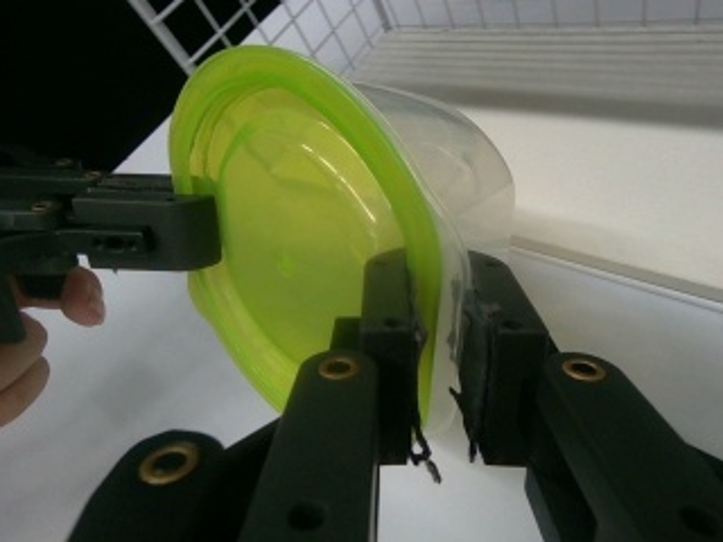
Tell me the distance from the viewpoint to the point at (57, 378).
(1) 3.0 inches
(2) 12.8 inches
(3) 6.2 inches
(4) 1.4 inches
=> (2)
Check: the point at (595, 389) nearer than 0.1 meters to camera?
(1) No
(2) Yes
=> (2)
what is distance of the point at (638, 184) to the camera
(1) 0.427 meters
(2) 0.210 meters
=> (2)
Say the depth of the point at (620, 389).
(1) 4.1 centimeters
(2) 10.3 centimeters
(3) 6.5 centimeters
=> (3)
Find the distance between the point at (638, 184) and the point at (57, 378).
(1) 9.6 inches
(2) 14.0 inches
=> (2)
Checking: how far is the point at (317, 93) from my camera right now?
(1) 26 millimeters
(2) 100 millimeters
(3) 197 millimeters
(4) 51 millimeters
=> (2)
